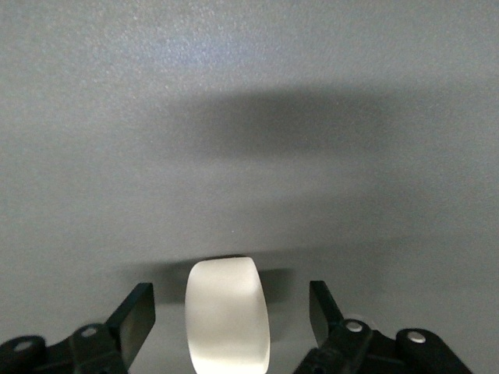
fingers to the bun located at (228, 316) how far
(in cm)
3.6 centimeters
